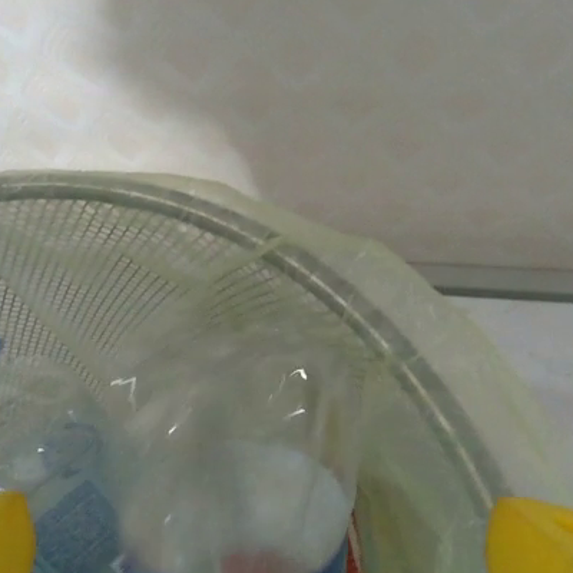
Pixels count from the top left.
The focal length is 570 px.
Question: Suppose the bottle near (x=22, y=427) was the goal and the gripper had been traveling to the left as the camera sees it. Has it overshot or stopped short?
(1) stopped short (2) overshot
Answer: (1) stopped short

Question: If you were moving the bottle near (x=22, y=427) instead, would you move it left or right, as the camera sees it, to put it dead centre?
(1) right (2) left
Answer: (1) right

